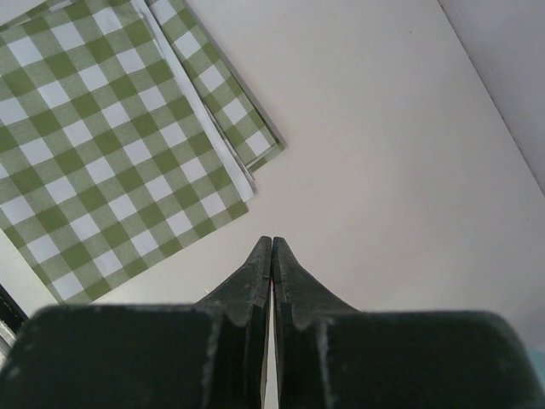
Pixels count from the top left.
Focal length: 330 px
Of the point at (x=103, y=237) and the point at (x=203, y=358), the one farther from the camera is the point at (x=103, y=237).
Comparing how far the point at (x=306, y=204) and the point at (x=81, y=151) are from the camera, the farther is the point at (x=306, y=204).
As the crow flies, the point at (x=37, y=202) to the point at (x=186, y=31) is 0.27 metres.
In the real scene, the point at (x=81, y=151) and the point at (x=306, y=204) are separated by 0.29 metres, point to point.
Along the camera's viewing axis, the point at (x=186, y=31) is 0.41 metres out.
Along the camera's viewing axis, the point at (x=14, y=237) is 0.37 metres out.
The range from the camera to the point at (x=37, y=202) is 0.37 metres.
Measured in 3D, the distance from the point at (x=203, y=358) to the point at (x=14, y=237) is 0.45 metres.
